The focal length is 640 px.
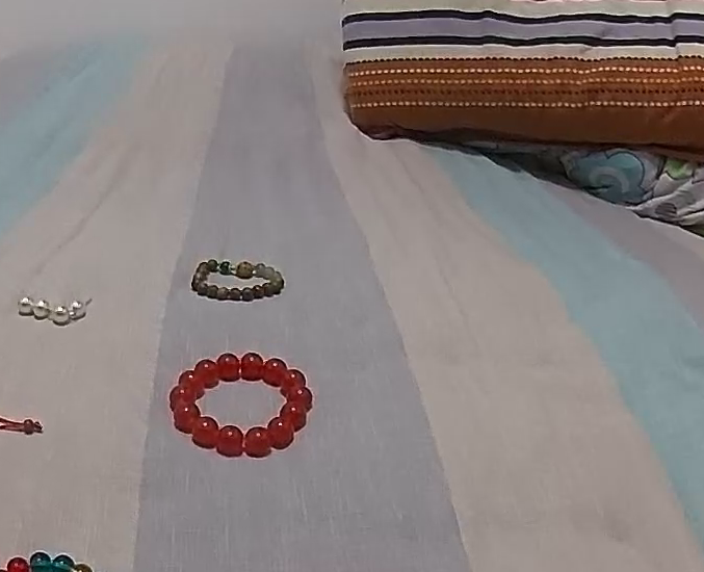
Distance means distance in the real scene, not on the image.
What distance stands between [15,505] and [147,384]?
105mm

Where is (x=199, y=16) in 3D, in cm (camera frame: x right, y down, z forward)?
(-28.5, -56.8, 121.3)

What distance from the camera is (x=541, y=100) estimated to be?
0.827 meters

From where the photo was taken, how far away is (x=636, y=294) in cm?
54.7

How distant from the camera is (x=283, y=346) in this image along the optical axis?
0.380 m

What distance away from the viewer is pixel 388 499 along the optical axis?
28.7cm

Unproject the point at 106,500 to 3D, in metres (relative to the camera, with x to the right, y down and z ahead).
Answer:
(-0.108, 0.092, 0.255)

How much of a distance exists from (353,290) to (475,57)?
539 mm

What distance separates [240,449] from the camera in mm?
297

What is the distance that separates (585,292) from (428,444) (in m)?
0.275

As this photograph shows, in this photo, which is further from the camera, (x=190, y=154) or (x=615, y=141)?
(x=615, y=141)

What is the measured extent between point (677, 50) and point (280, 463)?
77.5 cm

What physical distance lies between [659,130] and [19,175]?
0.785 metres

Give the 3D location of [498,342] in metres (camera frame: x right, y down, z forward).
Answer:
(0.100, 0.035, 0.429)

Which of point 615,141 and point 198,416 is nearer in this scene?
point 198,416

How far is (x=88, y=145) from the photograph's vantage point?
0.729m

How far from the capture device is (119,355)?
13.69 inches

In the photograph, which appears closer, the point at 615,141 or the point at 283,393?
the point at 283,393

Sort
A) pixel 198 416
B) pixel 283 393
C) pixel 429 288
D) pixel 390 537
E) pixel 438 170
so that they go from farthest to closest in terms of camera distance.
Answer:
pixel 438 170 > pixel 429 288 > pixel 283 393 > pixel 198 416 > pixel 390 537

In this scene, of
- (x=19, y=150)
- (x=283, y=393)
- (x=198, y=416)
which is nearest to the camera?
(x=198, y=416)

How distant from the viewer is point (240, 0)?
121.5 centimetres

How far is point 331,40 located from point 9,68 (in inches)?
25.05

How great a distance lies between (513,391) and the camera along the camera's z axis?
1.248 feet
